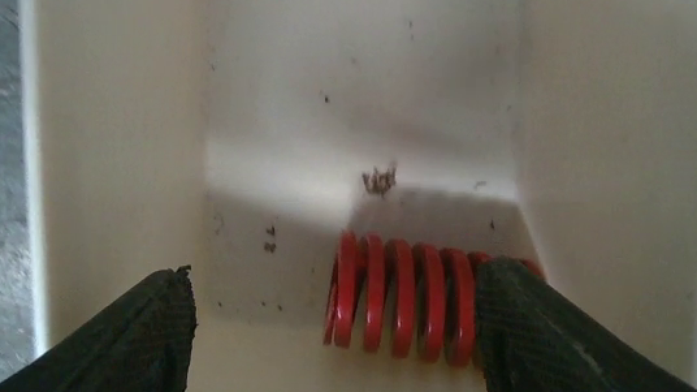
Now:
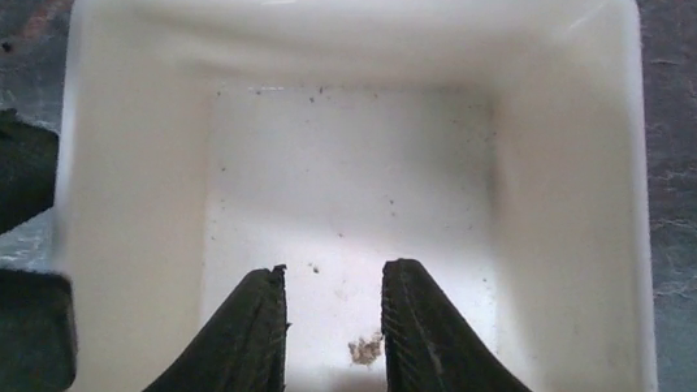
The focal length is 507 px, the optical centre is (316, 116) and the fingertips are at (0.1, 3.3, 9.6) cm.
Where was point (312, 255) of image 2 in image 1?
[322, 84]
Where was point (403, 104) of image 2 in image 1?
out of view
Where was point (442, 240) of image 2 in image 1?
[465, 65]
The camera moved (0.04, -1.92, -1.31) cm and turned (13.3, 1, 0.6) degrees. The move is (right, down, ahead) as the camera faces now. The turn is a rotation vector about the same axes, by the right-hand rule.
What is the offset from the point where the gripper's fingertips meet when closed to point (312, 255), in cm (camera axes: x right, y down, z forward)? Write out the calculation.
Match in image 1: (322, 84)
Lens distortion: small
With the camera's turn undone = (322, 84) rotated by (-13.3, -1, -0.6) degrees = (313, 203)
Shift in y = 203 - 255 = -52 px
Pixels from centre = 203 - 116 = 87 px
Depth = (focal length * move down - pixels from centre * move ahead) / shift = (507 * (-1.92) - 87 * (-1.31)) / (-52) = (-973.44 - (-113.97)) / (-52) = -859.47 / (-52) = 16.5 cm
Right of the camera = (x - centre x) * depth / focal length = (312 - 316) * 16.5 / 507 = -0.1 cm
Down from the camera = (y - centre y) * depth / focal length = (255 - 116) * 16.5 / 507 = 4.5 cm
Offset = (right, down, depth) - fingertips = (-0.1, 4.5, 16.5) - (0.1, 3.3, 9.6) = (-0.2, 1.2, 6.9) cm
If I closed now, would that point be between the fingertips? no
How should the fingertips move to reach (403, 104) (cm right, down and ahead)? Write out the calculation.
Match in image 1: out of view, so can't triangulate
Depth by eye: about 15.9 cm
Right of the camera = (x - centre x) * depth / focal length = (403 - 316) * 15.9 / 507 = 2.7 cm
Down from the camera = (y - centre y) * depth / focal length = (104 - 116) * 15.9 / 507 = -0.4 cm
Offset = (right, down, depth) - fingertips = (2.7, -0.4, 15.9) - (0.1, 3.3, 9.6) = (2.6, -3.7, 6.3) cm
If I closed now, would that point be between the fingertips? no
